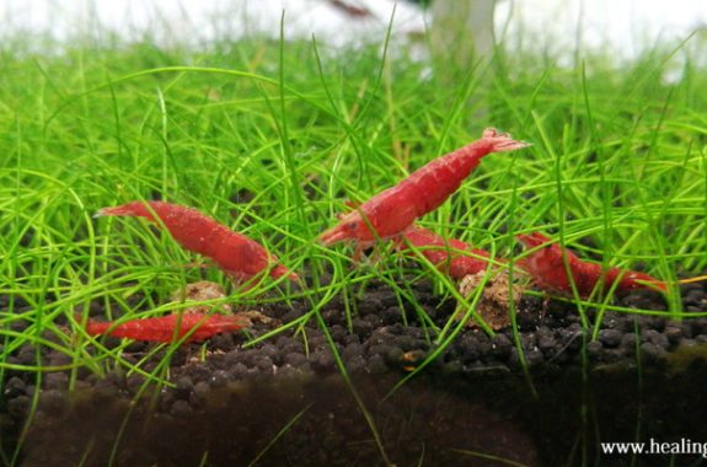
The physical width of the red shrimp located at (414, 194) comes out to 0.4 centimeters.
The camera's distance to the red shrimp located at (414, 194) comes out to 12.6 centimeters.
Judging from the image, the red shrimp located at (414, 194) is about 2.3 centimeters long.
